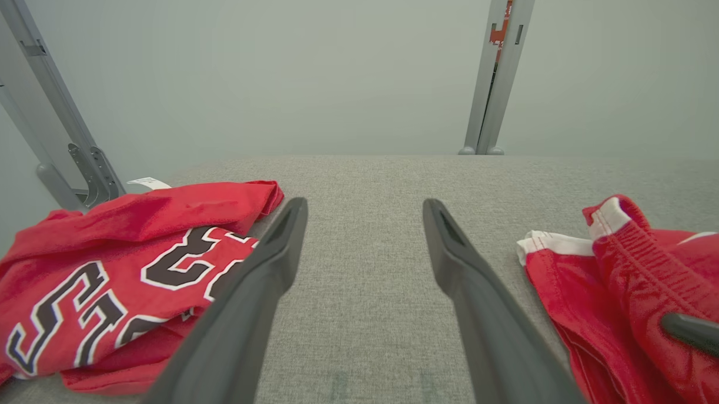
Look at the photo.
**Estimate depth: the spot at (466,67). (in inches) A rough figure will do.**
23 in

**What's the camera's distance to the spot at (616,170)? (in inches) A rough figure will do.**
13 in

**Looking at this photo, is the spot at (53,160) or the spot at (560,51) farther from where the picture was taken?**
The spot at (53,160)

